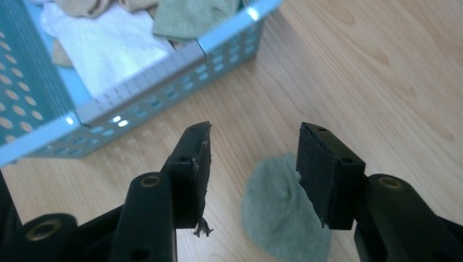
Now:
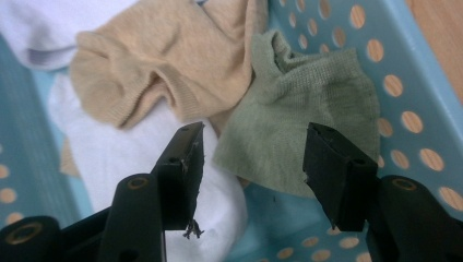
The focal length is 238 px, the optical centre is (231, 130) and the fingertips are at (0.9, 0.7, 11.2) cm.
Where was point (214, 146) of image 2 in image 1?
[151, 25]
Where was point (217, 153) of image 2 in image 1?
[154, 26]
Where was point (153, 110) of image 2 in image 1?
[110, 6]
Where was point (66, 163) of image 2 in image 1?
[56, 57]
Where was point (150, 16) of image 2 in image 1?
out of view
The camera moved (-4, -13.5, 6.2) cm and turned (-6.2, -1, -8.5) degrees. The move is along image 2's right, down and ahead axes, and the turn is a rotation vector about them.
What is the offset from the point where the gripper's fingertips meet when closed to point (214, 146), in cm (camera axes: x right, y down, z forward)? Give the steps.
Same point in image 1: (151, 25)
Lens distortion: small
Corrected for the turn = (151, 25) rotated by (6.2, 1, 8.5) degrees = (170, -18)
Disparity in y = -18 - 146 = -164 px
Pixels from centre = -18 - 130 = -148 px
Depth = (focal length * move down - pixels from centre * move ahead) / disparity = (238 * (-13.5) - (-148) * 6.2) / (-164) = (-3213 - (-917.6)) / (-164) = -2295.4 / (-164) = 14.0 cm
Right of the camera = (x - centre x) * depth / focal length = (214 - 231) * 14.0 / 238 = -1.0 cm
Down from the camera = (y - centre y) * depth / focal length = (146 - 130) * 14.0 / 238 = 0.9 cm
Offset = (right, down, depth) - fingertips = (-1.0, 0.9, 14.0) - (0.9, 0.7, 11.2) = (-1.9, 0.2, 2.8) cm
Between the fingers? no
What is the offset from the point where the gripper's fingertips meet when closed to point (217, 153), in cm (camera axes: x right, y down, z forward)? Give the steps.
Same point in image 1: (154, 26)
Lens distortion: small
Corrected for the turn = (154, 26) rotated by (6.2, 1, 8.5) degrees = (173, -16)
Disparity in y = -16 - 153 = -169 px
Pixels from centre = -16 - 130 = -146 px
Depth = (focal length * move down - pixels from centre * move ahead) / disparity = (238 * (-13.5) - (-146) * 6.2) / (-169) = (-3213 - (-905.2)) / (-169) = -2307.8 / (-169) = 13.7 cm
Right of the camera = (x - centre x) * depth / focal length = (217 - 231) * 13.7 / 238 = -0.8 cm
Down from the camera = (y - centre y) * depth / focal length = (153 - 130) * 13.7 / 238 = 1.3 cm
Offset = (right, down, depth) - fingertips = (-0.8, 1.3, 13.7) - (0.9, 0.7, 11.2) = (-1.7, 0.6, 2.5) cm
Between the fingers? no
